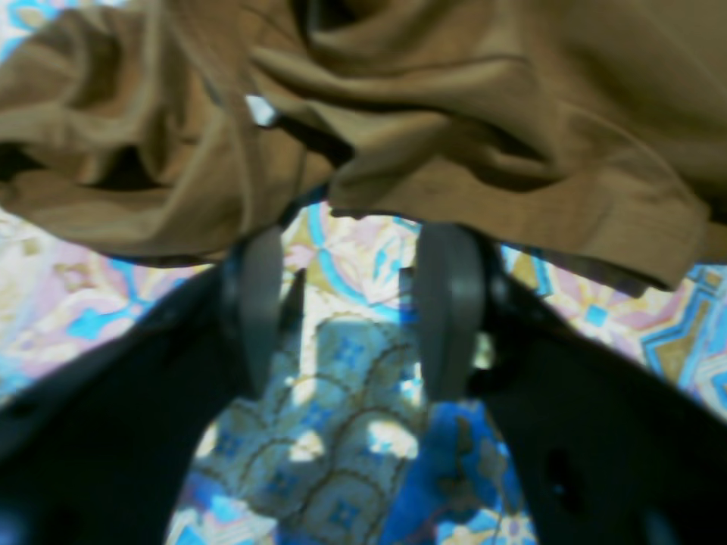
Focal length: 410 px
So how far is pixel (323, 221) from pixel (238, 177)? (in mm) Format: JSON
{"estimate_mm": 46}
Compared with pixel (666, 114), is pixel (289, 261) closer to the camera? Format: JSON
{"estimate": false}
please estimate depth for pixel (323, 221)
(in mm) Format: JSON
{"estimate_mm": 176}
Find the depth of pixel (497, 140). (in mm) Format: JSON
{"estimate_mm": 146}
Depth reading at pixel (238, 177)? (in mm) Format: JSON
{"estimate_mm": 140}
